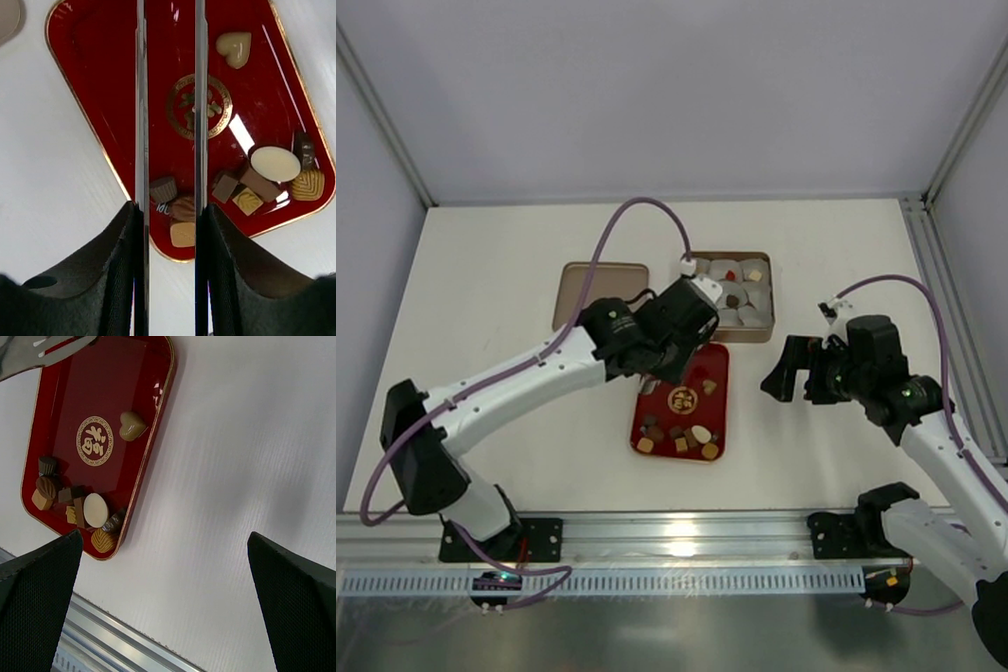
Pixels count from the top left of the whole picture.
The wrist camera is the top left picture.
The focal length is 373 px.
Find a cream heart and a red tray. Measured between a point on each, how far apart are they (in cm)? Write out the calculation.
Cream heart: at (234, 47), depth ≈ 28.6 cm
Red tray: at (103, 80), depth ≈ 30.9 cm
Offset across the image ≈ 10.7 cm
Depth offset = 30.9 − 28.6 = 2.3 cm
Distance = √(offset across the image² + depth offset²) = √(10.7² + 2.3²) = 10.9 cm
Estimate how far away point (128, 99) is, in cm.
31.2
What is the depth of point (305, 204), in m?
0.31
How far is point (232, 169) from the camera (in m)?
0.32
